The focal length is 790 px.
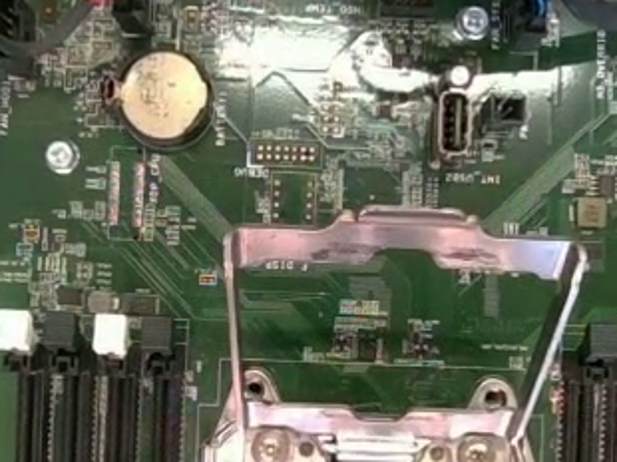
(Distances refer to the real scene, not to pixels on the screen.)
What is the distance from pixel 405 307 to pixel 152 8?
0.092 meters

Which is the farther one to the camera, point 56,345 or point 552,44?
point 552,44

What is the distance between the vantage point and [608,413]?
0.581 ft

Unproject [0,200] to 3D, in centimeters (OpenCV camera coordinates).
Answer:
(-7.2, -0.7, 18.6)

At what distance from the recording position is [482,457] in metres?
0.173

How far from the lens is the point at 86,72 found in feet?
0.621

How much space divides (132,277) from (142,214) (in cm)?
1.5

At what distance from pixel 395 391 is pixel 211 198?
6.2 centimetres

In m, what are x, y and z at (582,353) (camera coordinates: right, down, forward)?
(0.060, 0.027, 0.170)

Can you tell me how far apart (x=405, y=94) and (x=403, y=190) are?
0.89 inches

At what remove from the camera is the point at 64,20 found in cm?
17.5

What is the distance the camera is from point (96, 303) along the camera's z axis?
7.21 inches

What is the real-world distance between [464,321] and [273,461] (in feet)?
0.179

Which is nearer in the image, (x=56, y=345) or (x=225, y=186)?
(x=56, y=345)

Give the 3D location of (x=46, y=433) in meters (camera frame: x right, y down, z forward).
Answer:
(-0.060, 0.046, 0.178)

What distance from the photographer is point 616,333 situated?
0.543ft

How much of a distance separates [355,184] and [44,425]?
90 millimetres

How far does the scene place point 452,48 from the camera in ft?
0.623

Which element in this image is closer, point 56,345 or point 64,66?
point 56,345

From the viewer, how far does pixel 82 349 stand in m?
0.173

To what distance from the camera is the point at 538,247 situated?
0.430 ft
